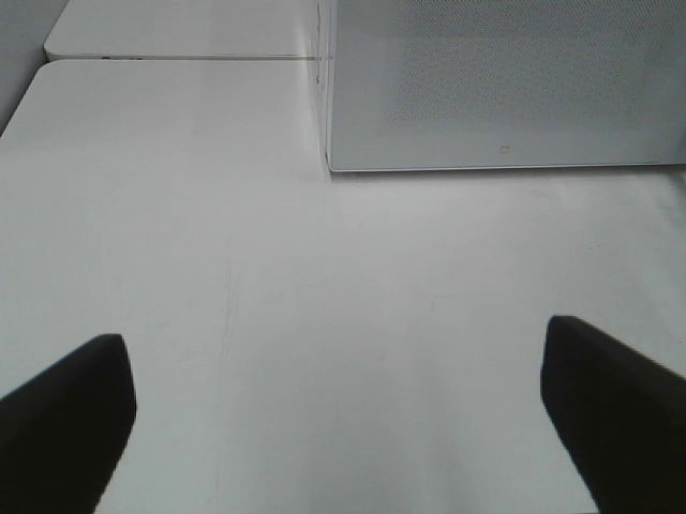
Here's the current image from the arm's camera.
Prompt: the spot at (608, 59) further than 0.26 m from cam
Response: yes

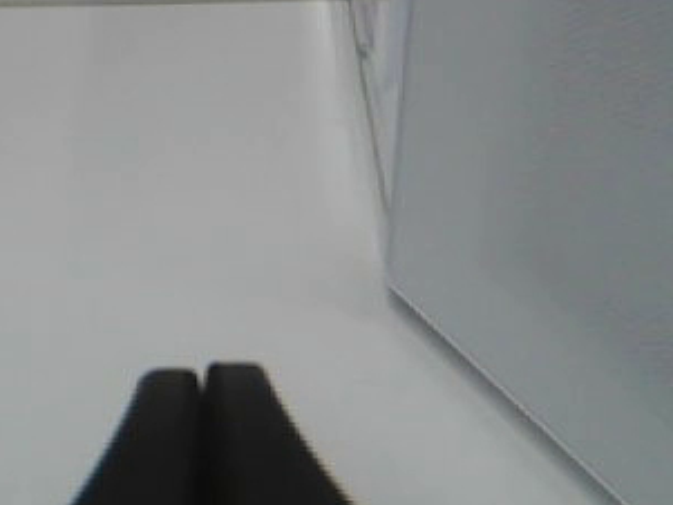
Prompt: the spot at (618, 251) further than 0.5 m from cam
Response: no

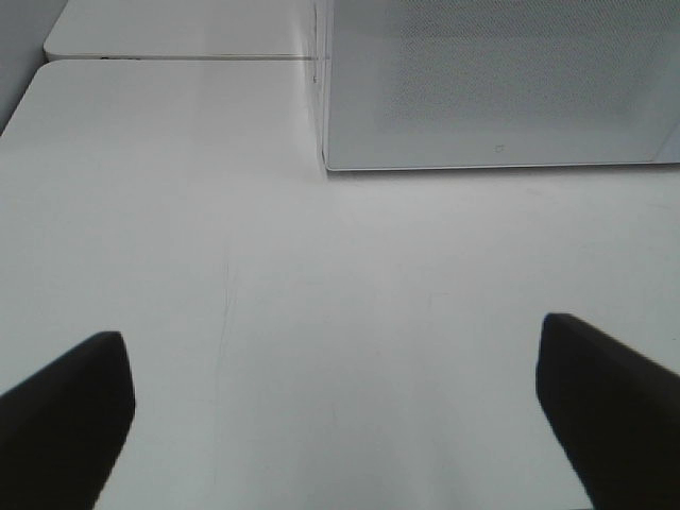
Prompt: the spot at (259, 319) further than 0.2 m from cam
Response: yes

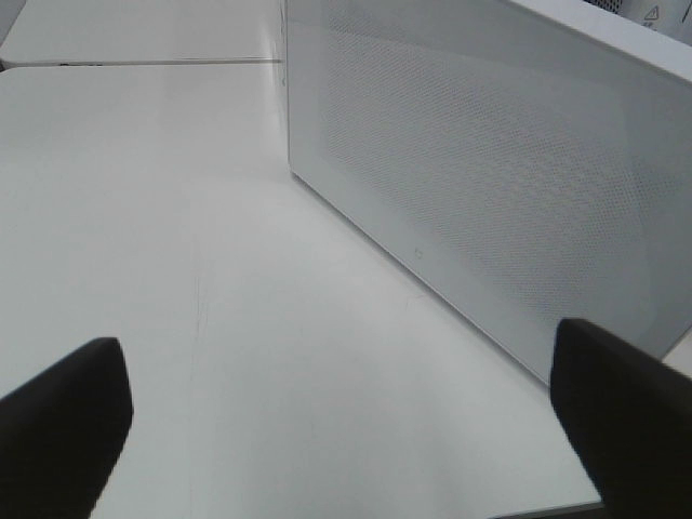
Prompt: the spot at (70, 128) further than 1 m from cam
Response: no

